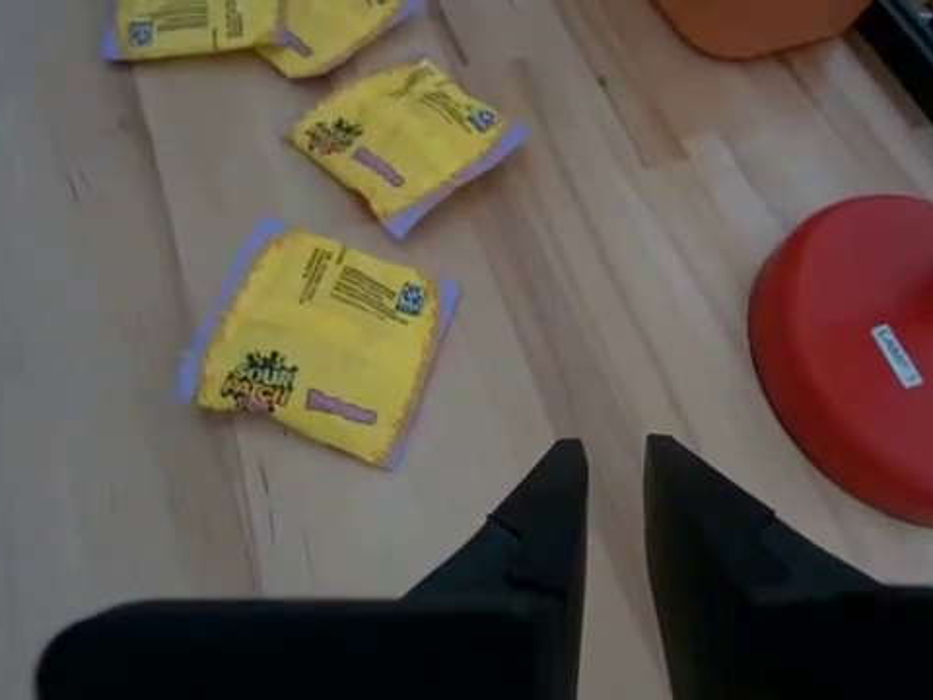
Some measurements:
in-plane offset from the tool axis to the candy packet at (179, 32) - 0.169 m to the left; 0.091 m up
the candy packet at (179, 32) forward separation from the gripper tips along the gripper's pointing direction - 0.212 m
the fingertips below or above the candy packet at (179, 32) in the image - below
